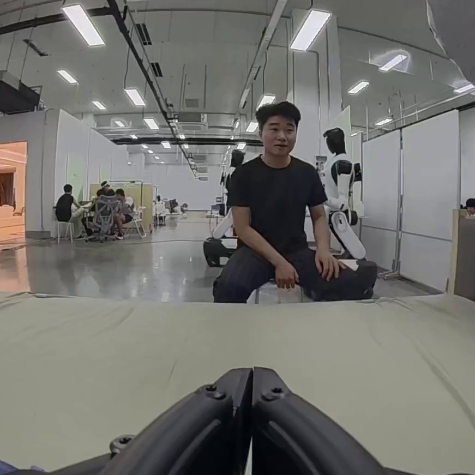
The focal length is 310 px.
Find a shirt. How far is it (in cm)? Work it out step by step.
Location: (275, 194)
Endpoints: (252, 227), (311, 166)
Size in the image = √((311 − 252)² + (227 − 166)²) = 85 px
Physical size ≈ 45.0 cm
Distance from the camera = focal length × physical size / size in the image = 310 × 45.0 / 85 = 164.1 cm
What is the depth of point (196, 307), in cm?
106.3
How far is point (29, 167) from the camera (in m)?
5.853
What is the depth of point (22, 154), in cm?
585.1
